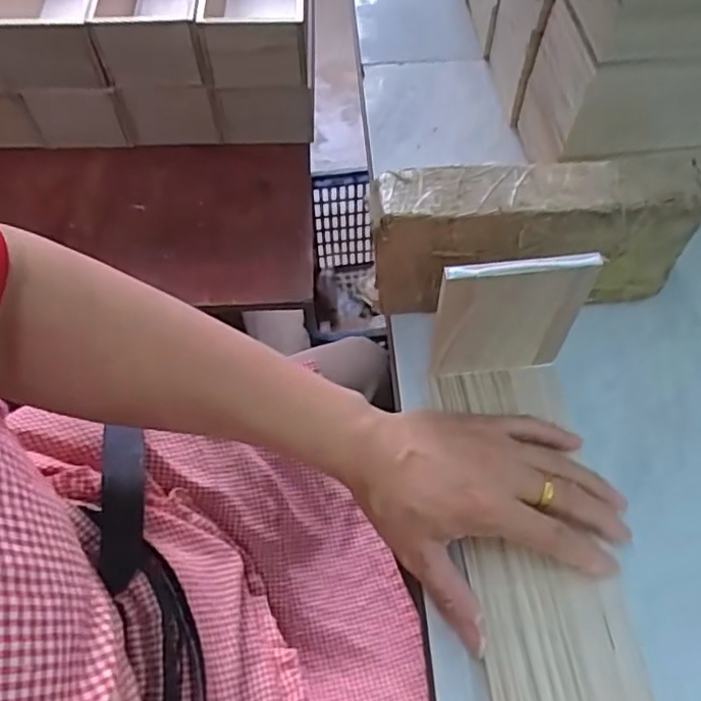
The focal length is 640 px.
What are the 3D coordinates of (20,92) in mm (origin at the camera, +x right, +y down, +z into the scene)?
(-425, -333, 837)

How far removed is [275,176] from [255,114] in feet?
0.287

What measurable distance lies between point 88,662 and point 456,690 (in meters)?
0.213

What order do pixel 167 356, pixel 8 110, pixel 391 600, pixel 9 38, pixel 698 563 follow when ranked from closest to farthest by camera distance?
1. pixel 167 356
2. pixel 698 563
3. pixel 391 600
4. pixel 9 38
5. pixel 8 110

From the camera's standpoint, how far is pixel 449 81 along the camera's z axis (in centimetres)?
62.2

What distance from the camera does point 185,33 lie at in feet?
2.530

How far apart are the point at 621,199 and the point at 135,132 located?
0.739 metres

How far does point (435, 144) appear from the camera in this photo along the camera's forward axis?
1.919 ft

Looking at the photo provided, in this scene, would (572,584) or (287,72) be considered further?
(287,72)

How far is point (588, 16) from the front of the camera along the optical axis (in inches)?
16.62

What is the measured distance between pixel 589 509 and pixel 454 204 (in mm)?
202

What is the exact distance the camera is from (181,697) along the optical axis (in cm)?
33.2

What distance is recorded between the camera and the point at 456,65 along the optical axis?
2.054 feet

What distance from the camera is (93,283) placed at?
0.331 meters

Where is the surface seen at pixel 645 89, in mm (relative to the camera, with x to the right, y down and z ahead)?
(198, -175, 429)

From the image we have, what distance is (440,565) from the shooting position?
0.361m

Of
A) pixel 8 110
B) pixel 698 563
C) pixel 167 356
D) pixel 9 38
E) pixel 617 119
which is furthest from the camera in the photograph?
pixel 8 110

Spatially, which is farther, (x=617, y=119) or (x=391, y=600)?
(x=391, y=600)

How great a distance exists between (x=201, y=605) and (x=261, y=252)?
0.494 metres

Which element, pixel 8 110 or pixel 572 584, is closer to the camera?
pixel 572 584

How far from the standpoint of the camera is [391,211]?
39.5 centimetres

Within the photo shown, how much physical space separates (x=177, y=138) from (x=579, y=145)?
63.8 cm

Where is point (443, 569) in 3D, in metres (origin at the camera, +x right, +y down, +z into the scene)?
(0.053, 0.124, 0.361)
